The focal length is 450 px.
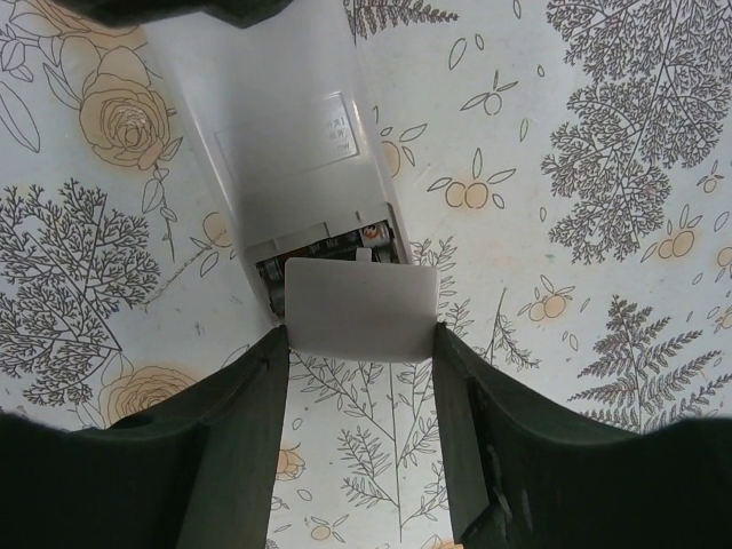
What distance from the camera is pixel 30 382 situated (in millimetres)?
162

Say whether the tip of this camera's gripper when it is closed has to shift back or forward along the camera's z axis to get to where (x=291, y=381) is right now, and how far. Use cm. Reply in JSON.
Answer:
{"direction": "forward", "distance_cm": 3.1}

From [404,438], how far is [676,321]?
0.133 m

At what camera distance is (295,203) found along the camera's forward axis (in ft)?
0.451

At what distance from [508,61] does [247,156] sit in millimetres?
92

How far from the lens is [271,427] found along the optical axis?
4.35 inches

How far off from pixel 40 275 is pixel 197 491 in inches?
4.95

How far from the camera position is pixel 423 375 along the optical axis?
0.619 feet

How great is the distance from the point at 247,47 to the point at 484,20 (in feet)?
0.252

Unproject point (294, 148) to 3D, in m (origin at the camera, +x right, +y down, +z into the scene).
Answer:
(-0.021, -0.038, 0.131)

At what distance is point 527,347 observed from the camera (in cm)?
19.2

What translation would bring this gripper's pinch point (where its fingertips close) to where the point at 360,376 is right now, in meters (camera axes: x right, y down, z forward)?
(-0.001, 0.021, 0.035)

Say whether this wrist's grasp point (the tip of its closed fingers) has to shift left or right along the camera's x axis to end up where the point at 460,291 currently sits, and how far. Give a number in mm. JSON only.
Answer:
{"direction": "right", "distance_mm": 38}

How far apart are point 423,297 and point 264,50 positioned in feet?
0.275

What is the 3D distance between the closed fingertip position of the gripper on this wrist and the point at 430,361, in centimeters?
4.9

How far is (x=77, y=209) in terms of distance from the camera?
144 millimetres

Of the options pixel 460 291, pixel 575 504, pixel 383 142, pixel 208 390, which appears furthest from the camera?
pixel 460 291

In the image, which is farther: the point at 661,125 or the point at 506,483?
the point at 661,125

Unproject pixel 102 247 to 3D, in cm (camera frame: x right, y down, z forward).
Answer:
(-8.9, -1.1, 15.0)

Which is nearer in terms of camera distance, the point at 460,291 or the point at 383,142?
the point at 383,142

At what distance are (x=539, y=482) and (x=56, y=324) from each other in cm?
16.5

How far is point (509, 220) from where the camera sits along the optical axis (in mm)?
170

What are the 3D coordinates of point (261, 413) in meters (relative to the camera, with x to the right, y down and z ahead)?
(-0.023, 0.030, 0.100)

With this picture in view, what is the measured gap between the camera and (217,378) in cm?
9.9

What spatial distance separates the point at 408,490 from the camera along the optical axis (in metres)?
0.210

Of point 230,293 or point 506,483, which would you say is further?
point 230,293

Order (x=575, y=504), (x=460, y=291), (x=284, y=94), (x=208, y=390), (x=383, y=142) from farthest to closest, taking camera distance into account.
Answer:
(x=460, y=291) → (x=383, y=142) → (x=284, y=94) → (x=208, y=390) → (x=575, y=504)
